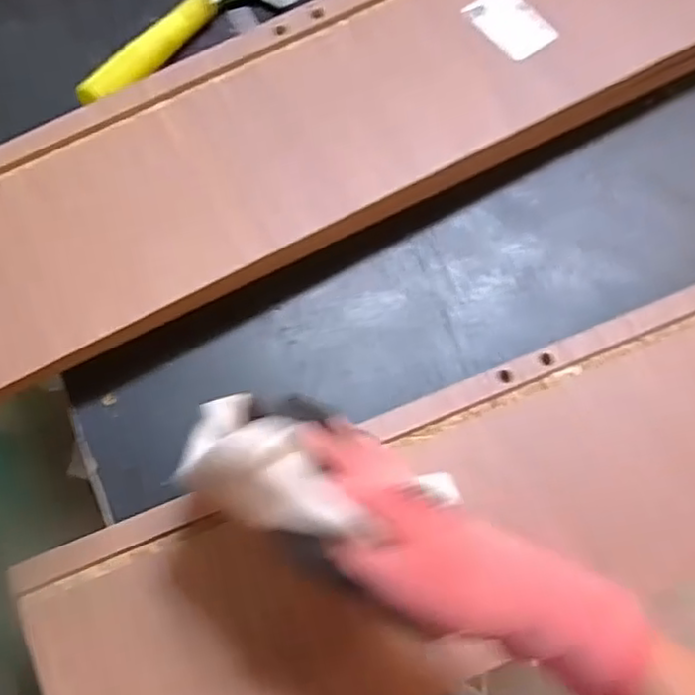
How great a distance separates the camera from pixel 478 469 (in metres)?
0.462

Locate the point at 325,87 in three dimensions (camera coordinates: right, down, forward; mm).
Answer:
(-20, -186, 509)

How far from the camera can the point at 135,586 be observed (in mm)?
404

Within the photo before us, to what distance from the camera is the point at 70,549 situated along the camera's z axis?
40.1 centimetres

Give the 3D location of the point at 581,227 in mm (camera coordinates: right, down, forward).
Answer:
(173, -89, 566)

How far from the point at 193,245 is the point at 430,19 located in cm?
25.7

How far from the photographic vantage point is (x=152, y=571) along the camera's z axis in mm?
410

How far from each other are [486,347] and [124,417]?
266mm

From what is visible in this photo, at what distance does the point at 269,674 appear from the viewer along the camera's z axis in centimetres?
39.7

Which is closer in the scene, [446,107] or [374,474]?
[374,474]

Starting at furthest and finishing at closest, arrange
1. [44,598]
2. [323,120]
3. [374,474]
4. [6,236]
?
[323,120] > [6,236] > [44,598] > [374,474]

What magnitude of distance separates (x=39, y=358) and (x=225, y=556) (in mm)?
175

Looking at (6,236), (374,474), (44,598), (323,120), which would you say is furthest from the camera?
(323,120)

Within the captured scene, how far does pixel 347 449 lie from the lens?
0.357 meters

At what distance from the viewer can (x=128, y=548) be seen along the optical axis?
0.412 metres

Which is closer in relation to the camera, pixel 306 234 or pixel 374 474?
pixel 374 474

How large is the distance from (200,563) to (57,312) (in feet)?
0.621

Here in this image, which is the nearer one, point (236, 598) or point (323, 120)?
point (236, 598)

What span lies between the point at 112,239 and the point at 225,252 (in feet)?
0.261

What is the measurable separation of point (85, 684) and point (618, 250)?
0.488 m

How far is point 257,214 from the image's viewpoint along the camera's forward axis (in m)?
0.472

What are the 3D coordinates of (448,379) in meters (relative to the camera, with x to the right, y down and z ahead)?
(0.069, 0.025, 0.510)

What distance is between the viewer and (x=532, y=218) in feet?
1.856
